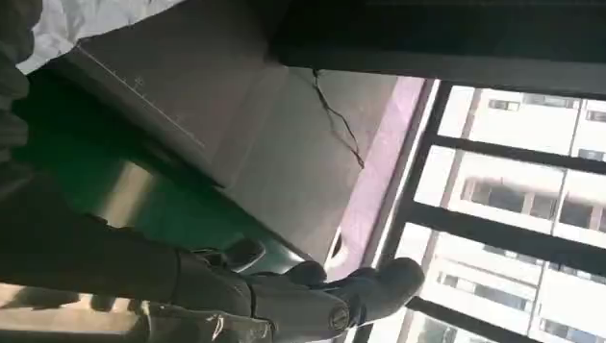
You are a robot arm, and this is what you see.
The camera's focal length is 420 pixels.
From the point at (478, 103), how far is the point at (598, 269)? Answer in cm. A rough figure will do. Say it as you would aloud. One hundred thirty centimetres
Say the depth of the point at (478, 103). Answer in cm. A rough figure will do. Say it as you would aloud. Two hundred ninety-six centimetres
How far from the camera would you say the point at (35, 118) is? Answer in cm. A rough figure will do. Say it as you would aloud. Twenty-eight centimetres
